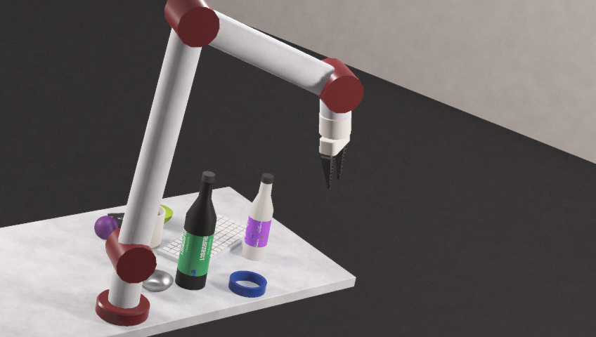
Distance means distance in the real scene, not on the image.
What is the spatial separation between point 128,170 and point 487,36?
1.842 metres

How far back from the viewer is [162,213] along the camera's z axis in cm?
427.6

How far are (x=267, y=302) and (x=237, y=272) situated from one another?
0.109 m

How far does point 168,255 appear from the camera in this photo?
4223 mm

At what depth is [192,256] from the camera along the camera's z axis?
4.064 meters

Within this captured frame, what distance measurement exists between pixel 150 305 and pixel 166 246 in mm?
339

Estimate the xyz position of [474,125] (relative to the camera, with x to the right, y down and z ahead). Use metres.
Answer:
(0.760, -0.186, 7.189)

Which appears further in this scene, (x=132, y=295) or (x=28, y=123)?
(x=28, y=123)

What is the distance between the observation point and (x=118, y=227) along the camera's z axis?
4.289 meters

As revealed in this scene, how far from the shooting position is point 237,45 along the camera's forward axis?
12.097 ft

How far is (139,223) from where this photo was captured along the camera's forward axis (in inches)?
149.90

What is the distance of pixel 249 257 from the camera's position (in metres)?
4.299

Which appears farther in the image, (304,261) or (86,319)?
(304,261)

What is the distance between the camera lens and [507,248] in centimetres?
612.6

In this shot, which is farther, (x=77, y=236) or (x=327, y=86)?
(x=77, y=236)

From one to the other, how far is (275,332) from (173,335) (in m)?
0.337

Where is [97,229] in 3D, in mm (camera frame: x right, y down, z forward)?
(-508, 154, 4234)
